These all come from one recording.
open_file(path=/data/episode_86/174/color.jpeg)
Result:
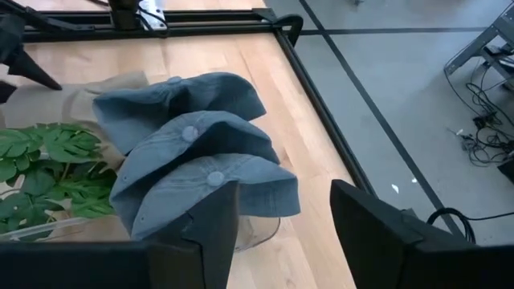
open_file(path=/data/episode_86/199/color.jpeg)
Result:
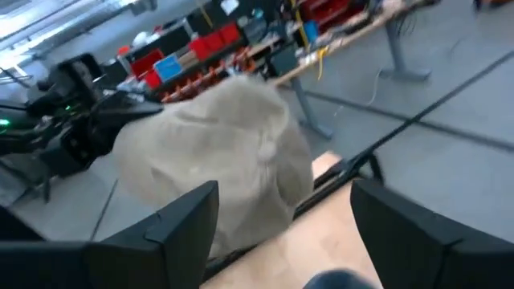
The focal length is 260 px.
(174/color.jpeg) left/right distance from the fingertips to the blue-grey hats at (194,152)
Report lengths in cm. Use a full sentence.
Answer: I need to move sideways to line up with the blue-grey hats at (194,152), and the move is 8.2cm left.
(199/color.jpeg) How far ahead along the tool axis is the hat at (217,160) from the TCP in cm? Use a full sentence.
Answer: The along-axis distance from the fingertips to the hat at (217,160) works out to 12.7cm.
